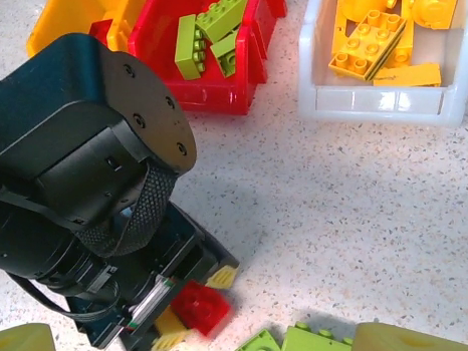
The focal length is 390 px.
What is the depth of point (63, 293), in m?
0.212
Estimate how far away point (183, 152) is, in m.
0.166
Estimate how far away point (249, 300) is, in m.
0.315
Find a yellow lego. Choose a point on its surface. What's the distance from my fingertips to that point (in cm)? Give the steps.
Where the fingertips would meet: at (202, 342), depth ≈ 9.3 cm
Yellow lego: at (368, 47), depth ≈ 30.7 cm
Forward = object depth − fingertip depth = 30.7 − 9.3 = 21.4 cm
Right of the fingertips ≈ 13.4 cm
Down from the fingertips ≈ -15.2 cm
Distance = √(forward² + right² + down²) = √(21.4² + 13.4² + (-15.2)²) = 29.5 cm
